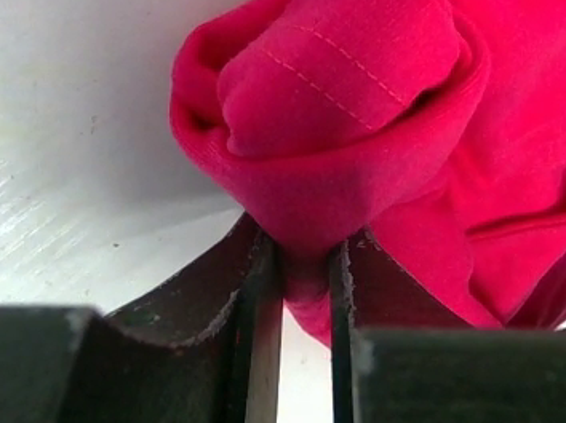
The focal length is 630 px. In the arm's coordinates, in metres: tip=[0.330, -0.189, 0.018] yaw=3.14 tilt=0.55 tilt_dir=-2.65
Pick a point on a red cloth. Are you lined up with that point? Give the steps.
Red cloth: pixel (528, 90)
Spot straight below the gripper: (295, 182)
Error right in the picture ≈ 0.062 m
Error up in the picture ≈ 0.015 m
Picture right, in the arm's axes = (cos(yaw), sin(yaw)) = (cos(3.14), sin(3.14)) = (-1.000, 0.002)
Picture up, in the arm's axes = (-sin(yaw), cos(yaw)) = (-0.002, -1.000)
Move = error right * picture right + error up * picture up = 0.062 * (-1.000, 0.002) + 0.015 * (-0.002, -1.000) = (-0.062, -0.015) m
Goal = tip + move = (0.330, -0.189) + (-0.062, -0.015) = (0.268, -0.204) m
Length of the move = sqrt((-0.062)^2 + (-0.015)^2) = 0.064 m
Lined up (within 0.02 m)? 0.064 >= 0.02, so no
